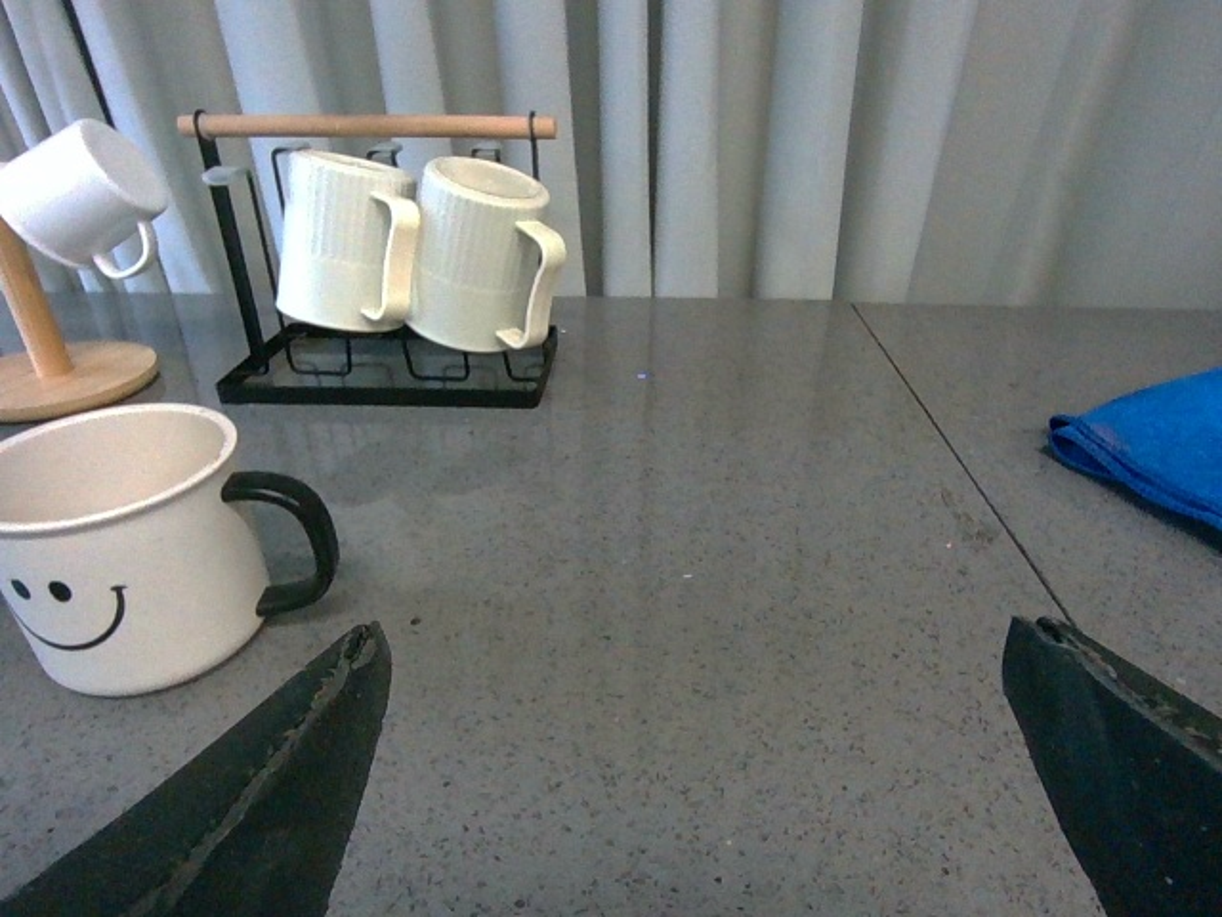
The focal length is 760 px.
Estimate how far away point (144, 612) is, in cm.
27.9
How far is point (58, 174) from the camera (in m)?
0.469
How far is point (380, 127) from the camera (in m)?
0.501
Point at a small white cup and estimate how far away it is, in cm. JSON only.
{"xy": [79, 191], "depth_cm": 47.2}
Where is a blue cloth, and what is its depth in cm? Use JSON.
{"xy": [1154, 440], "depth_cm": 43.6}
